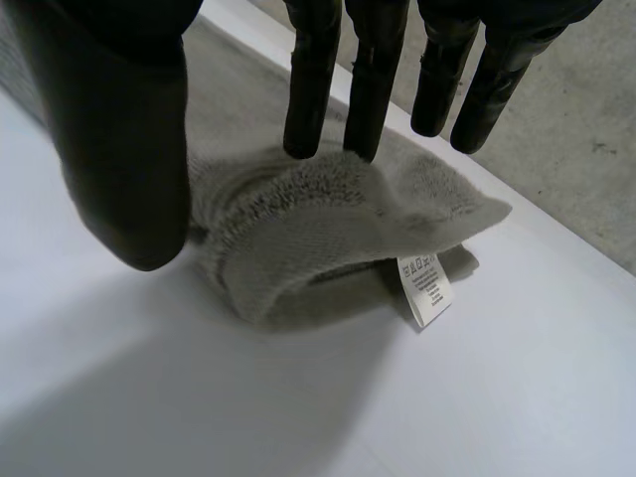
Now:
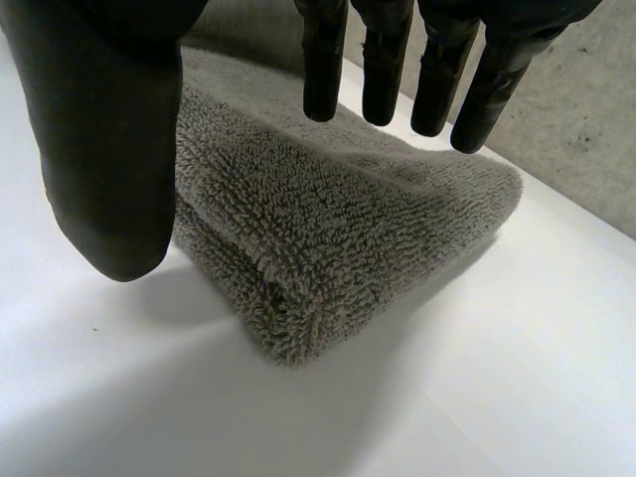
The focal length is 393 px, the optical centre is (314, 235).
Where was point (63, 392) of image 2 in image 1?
out of view
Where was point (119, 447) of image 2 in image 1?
out of view
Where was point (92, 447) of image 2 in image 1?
out of view
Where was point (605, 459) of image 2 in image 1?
[418, 342]
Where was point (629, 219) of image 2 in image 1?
[493, 158]
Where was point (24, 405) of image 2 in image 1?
out of view
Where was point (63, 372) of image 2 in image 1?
out of view
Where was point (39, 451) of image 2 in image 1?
out of view
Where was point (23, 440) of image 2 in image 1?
out of view
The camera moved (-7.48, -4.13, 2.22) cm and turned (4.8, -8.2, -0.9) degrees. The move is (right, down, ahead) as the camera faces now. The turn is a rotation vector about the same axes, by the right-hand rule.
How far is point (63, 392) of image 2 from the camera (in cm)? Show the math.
In image 1: out of view, so can't triangulate
Depth ≈ 21.0 cm
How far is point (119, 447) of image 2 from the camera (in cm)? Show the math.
In image 1: out of view, so can't triangulate
Depth ≈ 20.0 cm
